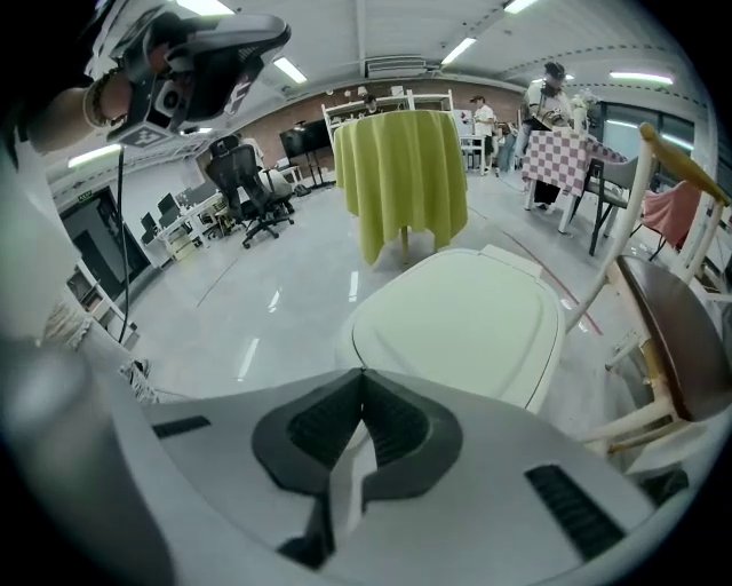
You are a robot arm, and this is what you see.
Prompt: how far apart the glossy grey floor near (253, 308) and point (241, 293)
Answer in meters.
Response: 0.267

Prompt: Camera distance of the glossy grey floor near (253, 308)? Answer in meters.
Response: 0.937

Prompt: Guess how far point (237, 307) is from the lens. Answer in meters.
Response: 0.975

